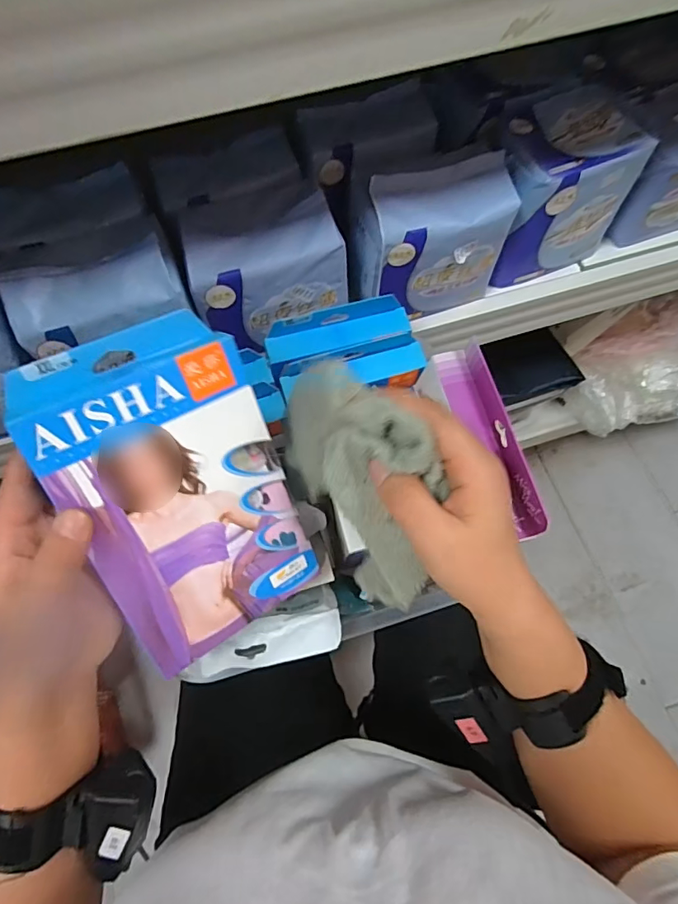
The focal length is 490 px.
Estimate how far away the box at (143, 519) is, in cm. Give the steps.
Endpoints: (89, 342), (262, 616)
Actual size ≈ 19.9 cm
Apparent size = √((262 − 89)² + (616 − 342)²) = 324 px
Depth = focal length × actual size / apparent size = 490 × 19.9 / 324 = 30.1 cm
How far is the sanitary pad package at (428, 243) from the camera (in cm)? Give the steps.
Endpoints: (447, 156), (447, 310)
Actual size ≈ 13.7 cm
Apparent size = 310 − 156 = 154 px
Depth = focal length × actual size / apparent size = 490 × 13.7 / 154 = 43.6 cm
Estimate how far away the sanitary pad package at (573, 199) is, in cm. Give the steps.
Endpoints: (577, 87), (575, 264)
Actual size ≈ 16.8 cm
Apparent size = √((577 − 575)² + (264 − 87)²) = 177 px
Depth = focal length × actual size / apparent size = 490 × 16.8 / 177 = 46.5 cm
